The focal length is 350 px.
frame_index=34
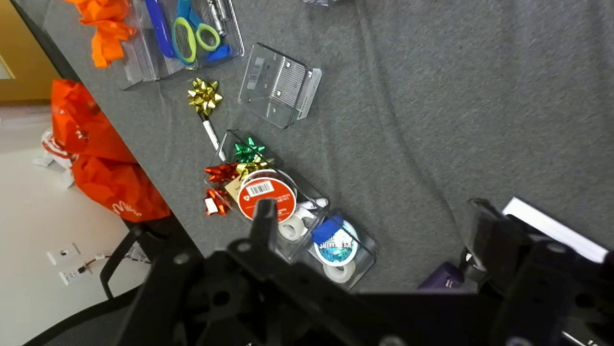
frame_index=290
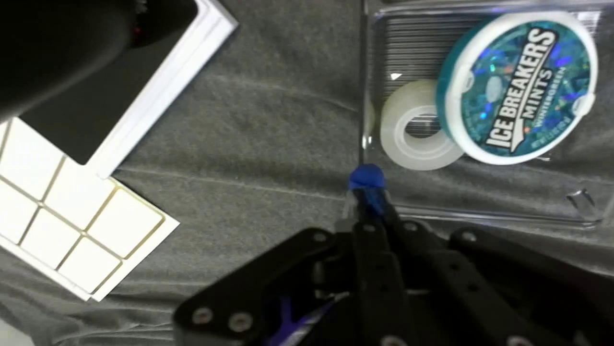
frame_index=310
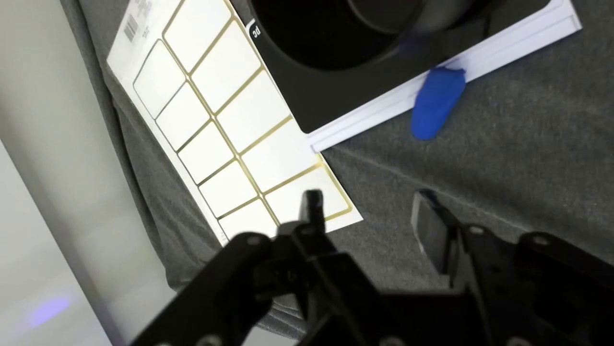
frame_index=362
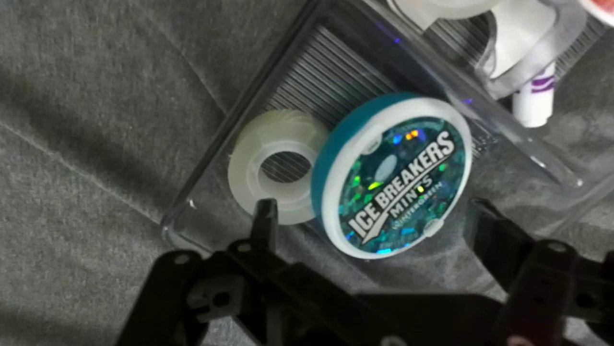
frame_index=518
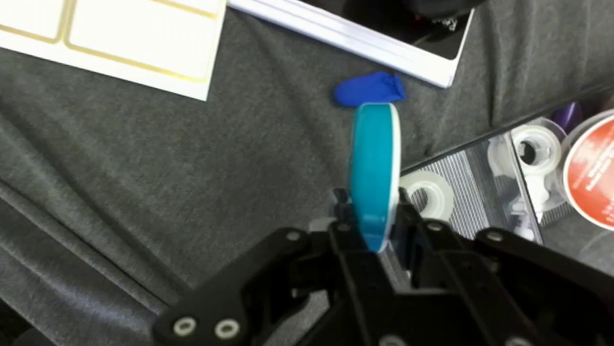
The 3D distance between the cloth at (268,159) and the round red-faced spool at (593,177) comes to 303 millimeters.
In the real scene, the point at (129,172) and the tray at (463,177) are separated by 293 millimeters, point to point.
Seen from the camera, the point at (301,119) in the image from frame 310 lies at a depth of 314 millimeters.
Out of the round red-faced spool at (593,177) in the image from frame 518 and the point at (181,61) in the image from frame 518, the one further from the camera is the round red-faced spool at (593,177) in the image from frame 518.
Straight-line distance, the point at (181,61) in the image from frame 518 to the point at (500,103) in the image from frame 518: 289 millimeters.
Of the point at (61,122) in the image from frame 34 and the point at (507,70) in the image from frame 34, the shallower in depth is the point at (507,70) in the image from frame 34.
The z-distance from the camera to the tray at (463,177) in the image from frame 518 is 331 millimeters.
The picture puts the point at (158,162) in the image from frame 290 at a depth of 304 millimeters.
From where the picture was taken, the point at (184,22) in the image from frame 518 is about 280 millimeters away.
